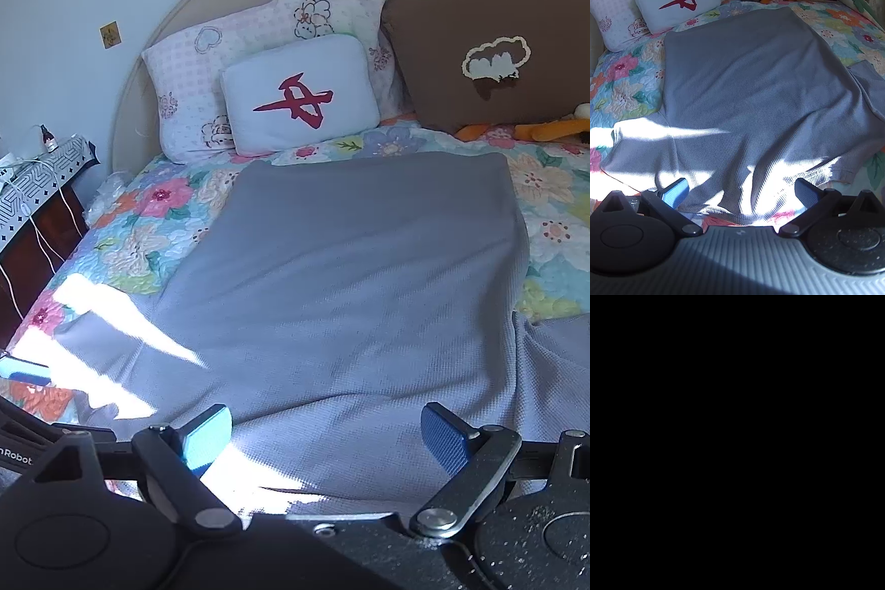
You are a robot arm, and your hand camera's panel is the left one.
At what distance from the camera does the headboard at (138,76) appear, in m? 0.946 m
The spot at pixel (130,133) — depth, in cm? 110.1 cm
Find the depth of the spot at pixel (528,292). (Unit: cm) 39.6 cm
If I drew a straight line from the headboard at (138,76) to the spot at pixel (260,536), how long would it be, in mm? 1244 mm
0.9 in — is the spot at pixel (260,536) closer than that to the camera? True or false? false
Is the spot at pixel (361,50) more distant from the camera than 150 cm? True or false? false
